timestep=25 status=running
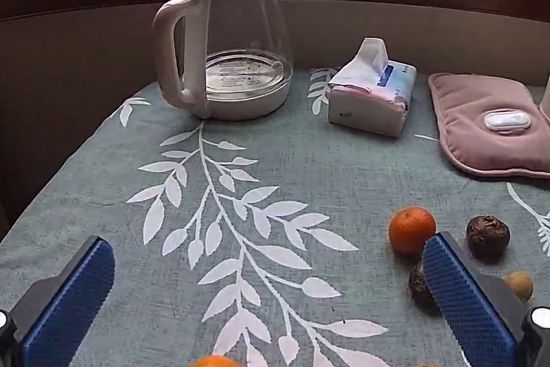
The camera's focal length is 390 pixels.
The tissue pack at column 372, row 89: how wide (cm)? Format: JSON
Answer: {"estimate_cm": 10.1}
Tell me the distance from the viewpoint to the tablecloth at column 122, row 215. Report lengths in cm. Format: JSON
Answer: {"estimate_cm": 32.9}
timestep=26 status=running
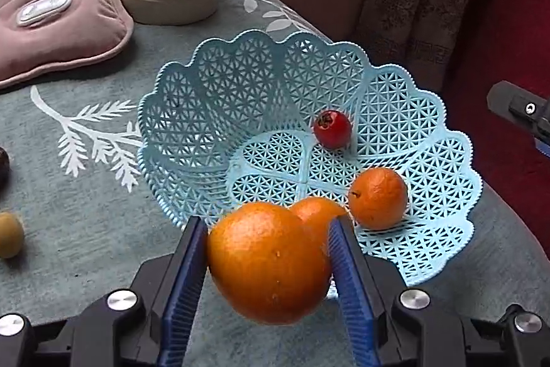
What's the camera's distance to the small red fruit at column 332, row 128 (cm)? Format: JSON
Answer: {"estimate_cm": 28.0}
